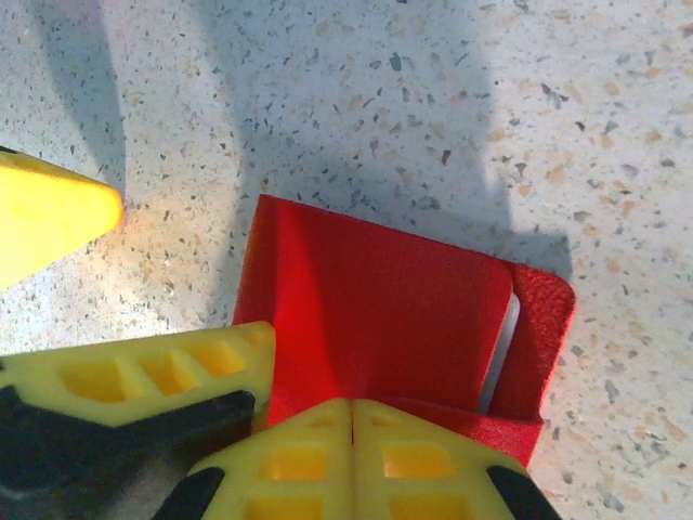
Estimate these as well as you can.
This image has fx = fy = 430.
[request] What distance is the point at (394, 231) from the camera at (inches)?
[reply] Depth: 4.0 in.
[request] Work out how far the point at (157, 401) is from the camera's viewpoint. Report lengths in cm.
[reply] About 6.6 cm from the camera.
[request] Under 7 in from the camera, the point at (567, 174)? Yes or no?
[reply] yes
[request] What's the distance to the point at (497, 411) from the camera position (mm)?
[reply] Maybe 92 mm.
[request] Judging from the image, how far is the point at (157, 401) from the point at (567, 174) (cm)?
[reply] About 9.0 cm, straight-line.
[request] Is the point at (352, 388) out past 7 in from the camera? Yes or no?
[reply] no
